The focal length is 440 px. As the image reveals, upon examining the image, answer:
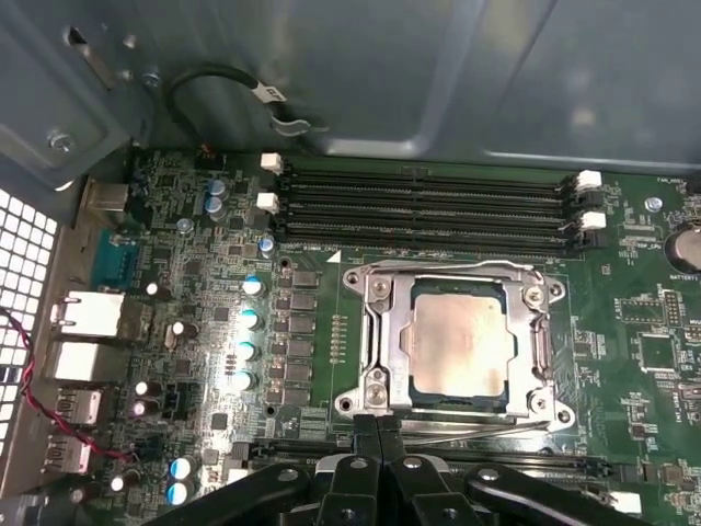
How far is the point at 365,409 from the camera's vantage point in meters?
0.183

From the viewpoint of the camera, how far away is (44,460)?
0.542 ft

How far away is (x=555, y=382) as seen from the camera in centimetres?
19.0

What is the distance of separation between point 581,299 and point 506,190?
0.062m

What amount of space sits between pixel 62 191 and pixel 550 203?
213 mm

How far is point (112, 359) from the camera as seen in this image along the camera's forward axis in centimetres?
17.6

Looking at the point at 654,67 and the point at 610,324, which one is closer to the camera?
the point at 654,67

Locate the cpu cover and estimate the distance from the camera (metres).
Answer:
(538, 342), 0.189 metres

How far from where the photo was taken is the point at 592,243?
190mm

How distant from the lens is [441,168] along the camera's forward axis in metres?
0.216

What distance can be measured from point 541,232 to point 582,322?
4.5 centimetres

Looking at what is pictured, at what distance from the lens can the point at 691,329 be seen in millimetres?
197

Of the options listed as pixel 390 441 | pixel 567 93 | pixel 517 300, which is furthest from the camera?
pixel 517 300

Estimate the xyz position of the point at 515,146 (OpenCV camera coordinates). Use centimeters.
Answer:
(7.9, -5.8, 20.5)

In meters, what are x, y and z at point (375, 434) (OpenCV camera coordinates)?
(0.009, 0.054, 0.141)

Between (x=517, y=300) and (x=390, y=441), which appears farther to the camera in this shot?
(x=517, y=300)

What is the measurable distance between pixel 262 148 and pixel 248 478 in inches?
6.27

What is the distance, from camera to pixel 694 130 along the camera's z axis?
0.185 meters
